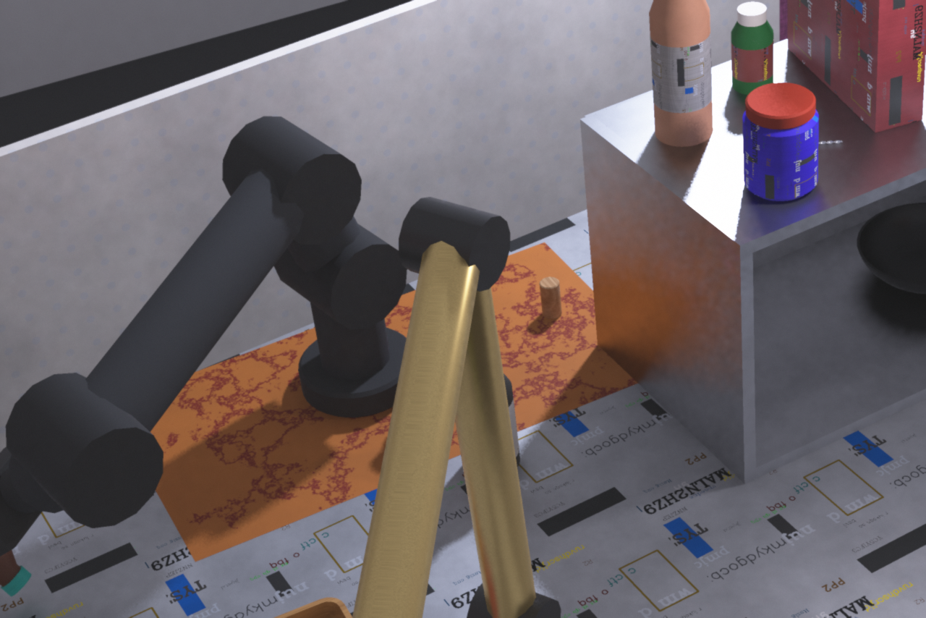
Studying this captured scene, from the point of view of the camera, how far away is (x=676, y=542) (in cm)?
190.3

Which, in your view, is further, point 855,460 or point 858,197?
point 855,460

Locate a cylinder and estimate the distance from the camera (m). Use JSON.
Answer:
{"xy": [550, 297], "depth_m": 2.202}

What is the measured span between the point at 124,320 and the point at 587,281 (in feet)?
2.148

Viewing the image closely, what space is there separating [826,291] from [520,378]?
0.372m

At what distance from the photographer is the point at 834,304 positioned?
2.166m

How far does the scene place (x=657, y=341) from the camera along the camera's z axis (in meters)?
2.025

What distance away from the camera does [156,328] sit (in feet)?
5.805

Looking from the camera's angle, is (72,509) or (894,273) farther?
(894,273)

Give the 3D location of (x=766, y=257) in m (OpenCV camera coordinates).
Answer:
(0.359, -0.060, 2.239)

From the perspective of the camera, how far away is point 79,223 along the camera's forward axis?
242.2 cm

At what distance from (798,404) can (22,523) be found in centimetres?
82.0

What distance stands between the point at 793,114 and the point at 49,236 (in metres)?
1.053

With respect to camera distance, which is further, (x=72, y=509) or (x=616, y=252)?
(x=616, y=252)

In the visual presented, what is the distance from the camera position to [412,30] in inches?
99.83

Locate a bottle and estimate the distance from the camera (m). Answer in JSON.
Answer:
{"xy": [752, 48], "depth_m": 1.967}

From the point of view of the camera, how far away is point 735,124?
6.419 ft

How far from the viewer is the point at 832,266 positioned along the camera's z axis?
7.297 ft

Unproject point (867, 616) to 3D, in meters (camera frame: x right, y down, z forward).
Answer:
(0.384, 0.292, 1.797)
